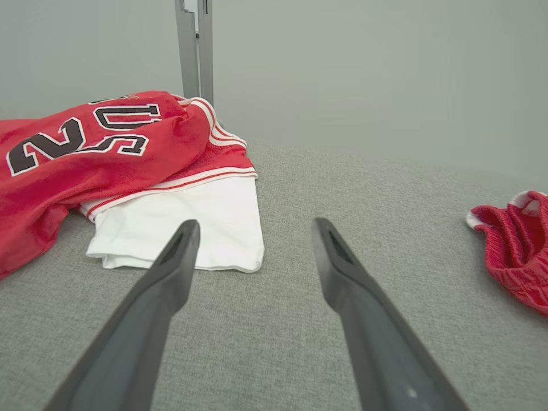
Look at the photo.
How do the spot at x=222, y=148 and the spot at x=93, y=129 compare, which is closer to the camera? Format: JSON
Answer: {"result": "spot at x=93, y=129"}
I want to know how far the spot at x=337, y=264 is from the camera. (Unit: millimeters) No need to be exact. Format: JSON
Answer: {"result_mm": 86}
Along the viewing direction, how far away is the spot at x=514, y=237? (Unit: millimeters) No need to be exact. Format: JSON
Answer: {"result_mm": 243}
Please report the distance between the lens and the spot at x=539, y=96. (Unit: millimeters) No need to be exact. Format: JSON
Answer: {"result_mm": 641}
